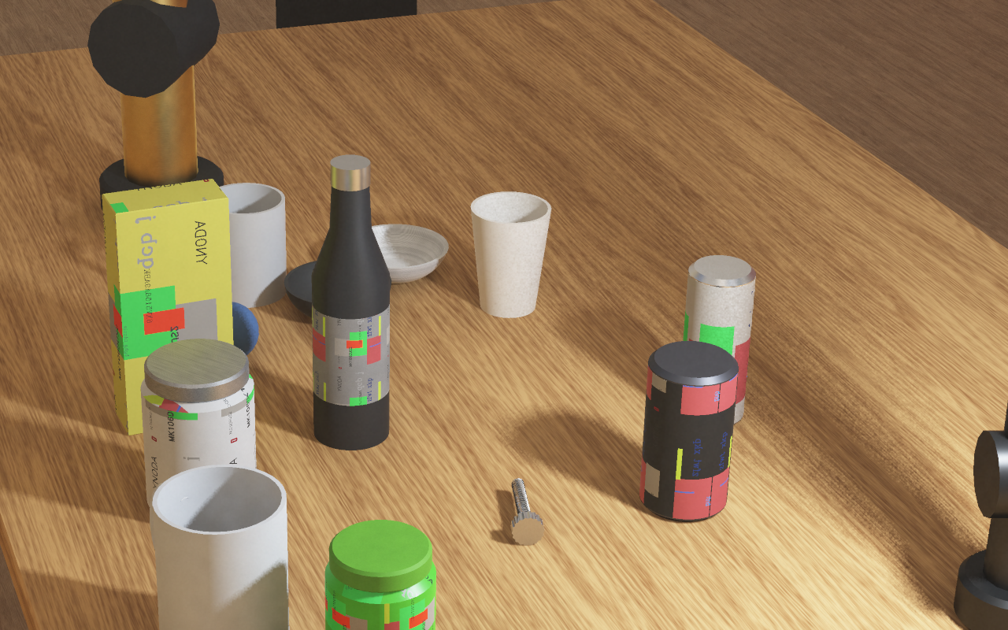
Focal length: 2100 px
camera range gap the box @ x=164, y=278 over the mug @ x=220, y=561: 0.3 m.
camera range gap pixel x=701, y=144 over the can @ x=688, y=431: 0.7 m.
camera range to the jar @ x=196, y=409: 1.5 m.
further back: pixel x=217, y=612 or pixel x=504, y=298: Pixel x=504, y=298.
